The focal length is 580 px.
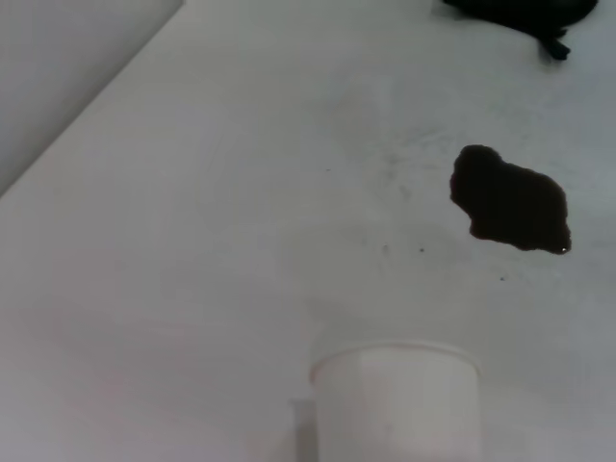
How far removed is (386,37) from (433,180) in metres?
0.17

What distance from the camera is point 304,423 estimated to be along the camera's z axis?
0.29 m

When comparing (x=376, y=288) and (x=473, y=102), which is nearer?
(x=376, y=288)

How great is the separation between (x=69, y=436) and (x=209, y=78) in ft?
0.97

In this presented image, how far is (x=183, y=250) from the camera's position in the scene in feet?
1.21

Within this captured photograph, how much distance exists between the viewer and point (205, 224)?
0.38m

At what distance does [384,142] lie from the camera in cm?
40.8

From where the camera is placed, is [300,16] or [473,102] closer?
[473,102]

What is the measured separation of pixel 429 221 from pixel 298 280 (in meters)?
0.09

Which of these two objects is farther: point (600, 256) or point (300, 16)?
point (300, 16)

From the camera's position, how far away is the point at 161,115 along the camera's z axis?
17.98 inches

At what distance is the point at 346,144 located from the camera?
412 millimetres

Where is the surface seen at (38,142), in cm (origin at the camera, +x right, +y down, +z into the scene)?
(-19.9, -6.9, 45.0)

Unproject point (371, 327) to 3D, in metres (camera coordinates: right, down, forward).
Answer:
(0.037, 0.051, 0.317)

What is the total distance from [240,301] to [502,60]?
27.8 centimetres

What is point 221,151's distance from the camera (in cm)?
42.3

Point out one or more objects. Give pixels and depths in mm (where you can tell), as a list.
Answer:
- blotch (507,200): 361 mm
- rag (520,9)
- cup (395,398)

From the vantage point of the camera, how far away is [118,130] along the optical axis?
45.1cm
